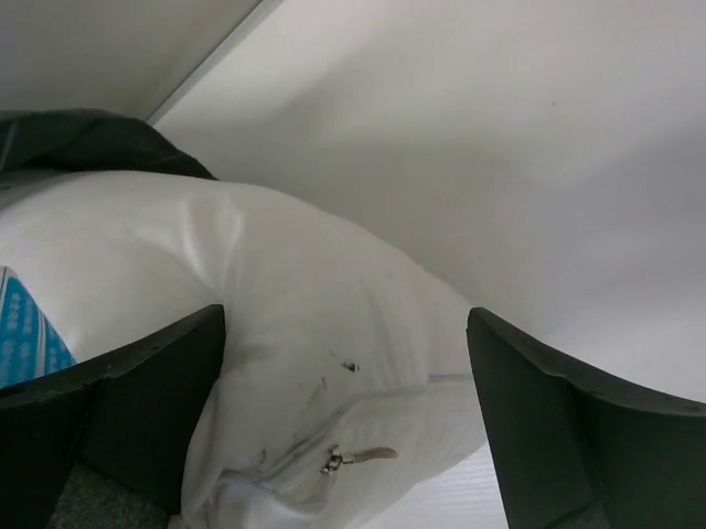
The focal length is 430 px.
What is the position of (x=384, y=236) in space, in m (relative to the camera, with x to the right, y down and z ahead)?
(0.019, -0.021, 0.374)

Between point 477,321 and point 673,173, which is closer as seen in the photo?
point 477,321

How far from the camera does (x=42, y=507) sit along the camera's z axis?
0.223ft

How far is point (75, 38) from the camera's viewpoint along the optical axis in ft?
1.263

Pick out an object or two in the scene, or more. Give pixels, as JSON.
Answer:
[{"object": "blue tag", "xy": [21, 331]}]

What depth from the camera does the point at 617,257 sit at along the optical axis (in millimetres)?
287

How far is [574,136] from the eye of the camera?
0.961 feet

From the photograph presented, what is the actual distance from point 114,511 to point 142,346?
0.035 metres

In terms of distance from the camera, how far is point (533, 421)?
0.302ft

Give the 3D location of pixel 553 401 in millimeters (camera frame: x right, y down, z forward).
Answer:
(36, 27, 82)

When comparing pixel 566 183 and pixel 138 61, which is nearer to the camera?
pixel 566 183

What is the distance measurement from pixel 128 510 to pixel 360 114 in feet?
1.117

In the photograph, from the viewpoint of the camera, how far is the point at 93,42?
1.300 ft

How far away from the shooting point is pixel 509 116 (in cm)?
31.3

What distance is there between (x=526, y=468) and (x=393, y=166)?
295 millimetres

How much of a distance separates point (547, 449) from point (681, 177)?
258 mm

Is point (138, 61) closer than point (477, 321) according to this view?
No

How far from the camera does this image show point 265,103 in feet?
1.394
